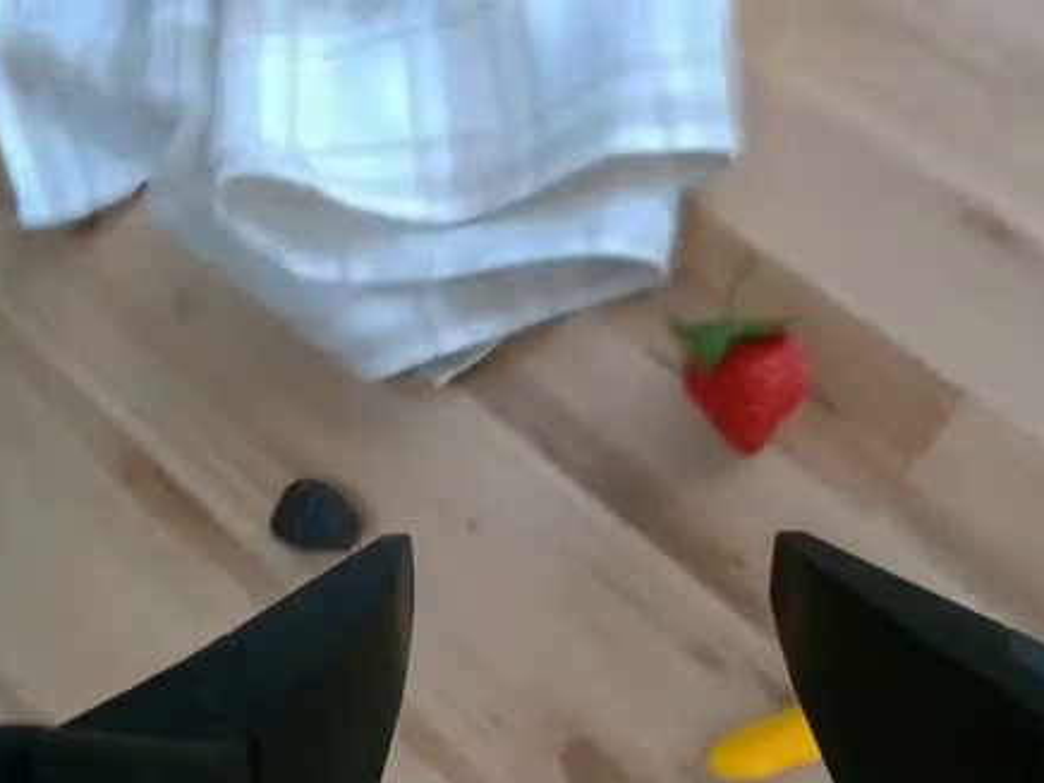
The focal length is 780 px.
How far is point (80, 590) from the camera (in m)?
0.28
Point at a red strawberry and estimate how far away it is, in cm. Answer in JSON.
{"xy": [745, 367], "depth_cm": 19.9}
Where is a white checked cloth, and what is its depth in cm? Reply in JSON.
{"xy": [422, 159], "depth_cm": 22.6}
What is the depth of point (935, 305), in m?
0.22
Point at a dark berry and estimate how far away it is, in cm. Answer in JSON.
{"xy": [314, 523], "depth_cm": 23.9}
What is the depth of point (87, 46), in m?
0.27
